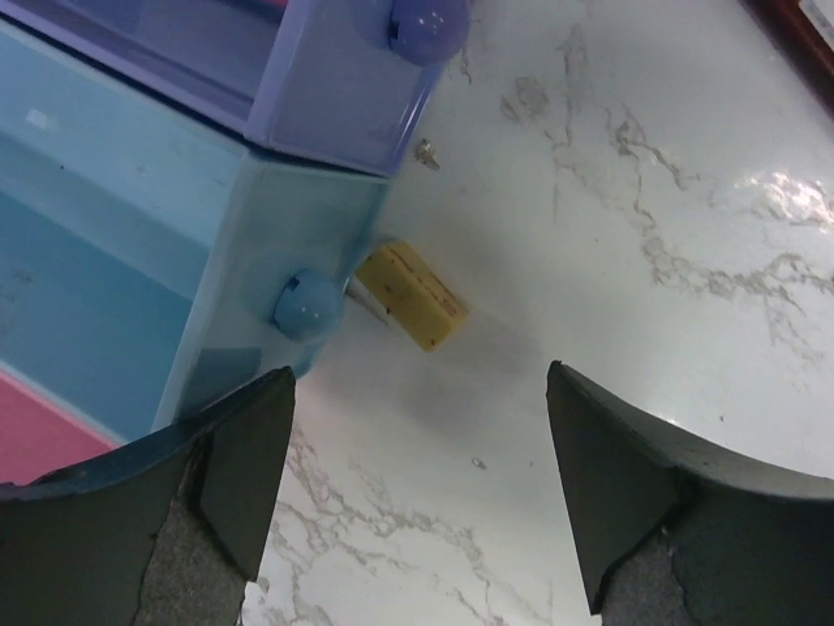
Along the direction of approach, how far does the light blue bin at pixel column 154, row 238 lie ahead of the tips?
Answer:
5.7 centimetres
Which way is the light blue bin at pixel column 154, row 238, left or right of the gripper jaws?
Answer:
left
